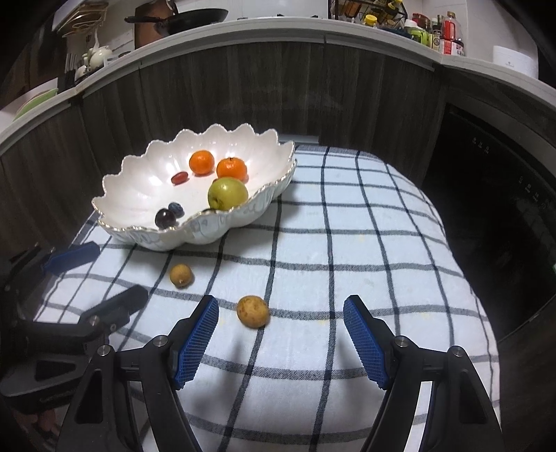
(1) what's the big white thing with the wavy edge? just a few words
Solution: a scalloped bowl
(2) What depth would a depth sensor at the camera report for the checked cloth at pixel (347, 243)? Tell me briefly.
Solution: The depth is 9.2 inches.
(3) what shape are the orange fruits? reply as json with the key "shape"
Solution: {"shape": "round"}
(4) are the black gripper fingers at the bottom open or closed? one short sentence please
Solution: the gripper fingers are open.
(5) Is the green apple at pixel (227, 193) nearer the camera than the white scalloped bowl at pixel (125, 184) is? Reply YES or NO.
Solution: YES.
